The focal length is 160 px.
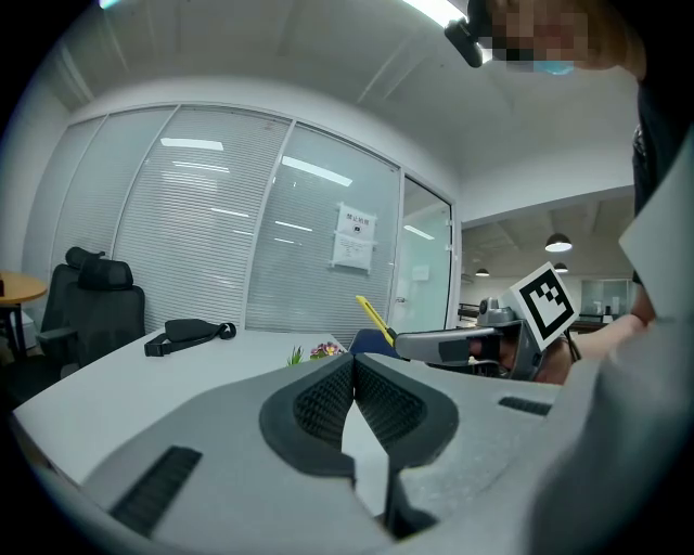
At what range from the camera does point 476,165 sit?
5.451 feet

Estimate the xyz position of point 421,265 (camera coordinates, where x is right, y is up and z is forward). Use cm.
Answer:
(72.6, 10.6, 156.3)

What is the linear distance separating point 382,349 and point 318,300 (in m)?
0.528

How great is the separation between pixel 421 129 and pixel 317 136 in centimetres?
153.3

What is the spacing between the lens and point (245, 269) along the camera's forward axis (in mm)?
898

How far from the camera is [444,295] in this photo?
1.715m

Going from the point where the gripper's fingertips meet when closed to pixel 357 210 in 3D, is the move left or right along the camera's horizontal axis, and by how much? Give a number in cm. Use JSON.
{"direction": "right", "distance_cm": 5.6}

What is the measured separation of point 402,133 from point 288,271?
194.9 centimetres

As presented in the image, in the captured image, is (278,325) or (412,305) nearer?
(278,325)

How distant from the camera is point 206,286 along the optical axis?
794 millimetres

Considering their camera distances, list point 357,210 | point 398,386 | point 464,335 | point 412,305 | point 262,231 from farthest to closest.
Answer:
point 412,305 > point 357,210 > point 262,231 > point 464,335 > point 398,386

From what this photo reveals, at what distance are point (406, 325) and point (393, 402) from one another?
5.110 ft

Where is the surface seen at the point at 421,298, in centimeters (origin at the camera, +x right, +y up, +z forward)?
(72.5, -23.3, 155.5)

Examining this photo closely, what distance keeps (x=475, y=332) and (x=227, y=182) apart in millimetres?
1326

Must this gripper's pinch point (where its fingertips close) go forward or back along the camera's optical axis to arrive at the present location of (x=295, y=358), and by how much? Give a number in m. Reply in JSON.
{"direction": "forward", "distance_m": 0.374}

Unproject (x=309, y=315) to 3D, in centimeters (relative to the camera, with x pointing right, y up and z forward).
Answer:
(-26.4, -27.2, 106.2)

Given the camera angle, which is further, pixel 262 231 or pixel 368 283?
pixel 368 283

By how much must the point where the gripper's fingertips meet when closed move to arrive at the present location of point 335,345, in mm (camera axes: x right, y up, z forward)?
(-53, -181, 412)

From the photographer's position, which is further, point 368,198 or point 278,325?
point 368,198

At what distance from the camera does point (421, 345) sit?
5.89 inches

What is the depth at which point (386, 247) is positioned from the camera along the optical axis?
4.344ft

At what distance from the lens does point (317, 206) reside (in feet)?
3.584

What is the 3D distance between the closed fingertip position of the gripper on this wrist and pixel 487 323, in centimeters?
14.4

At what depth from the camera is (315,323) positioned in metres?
1.075

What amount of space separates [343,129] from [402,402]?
177.0cm

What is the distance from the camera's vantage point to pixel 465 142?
5.798 ft

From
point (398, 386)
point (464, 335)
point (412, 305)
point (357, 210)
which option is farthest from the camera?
point (412, 305)
